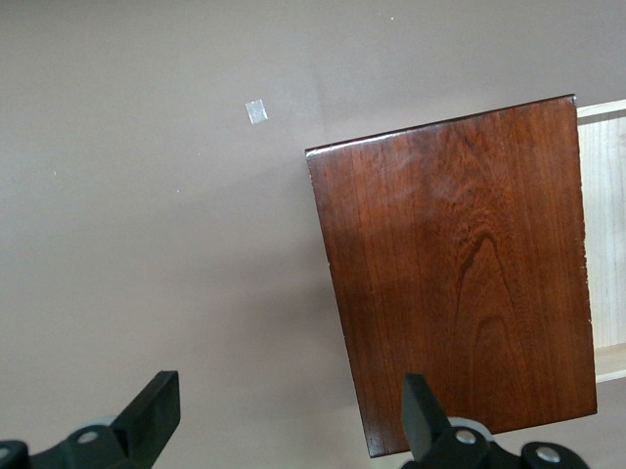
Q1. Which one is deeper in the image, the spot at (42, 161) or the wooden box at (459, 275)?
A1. spot at (42, 161)

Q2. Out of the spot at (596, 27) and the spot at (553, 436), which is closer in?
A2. spot at (596, 27)

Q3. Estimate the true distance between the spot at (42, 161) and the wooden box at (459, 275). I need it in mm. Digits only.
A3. 588

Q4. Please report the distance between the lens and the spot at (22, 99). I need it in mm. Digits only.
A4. 531

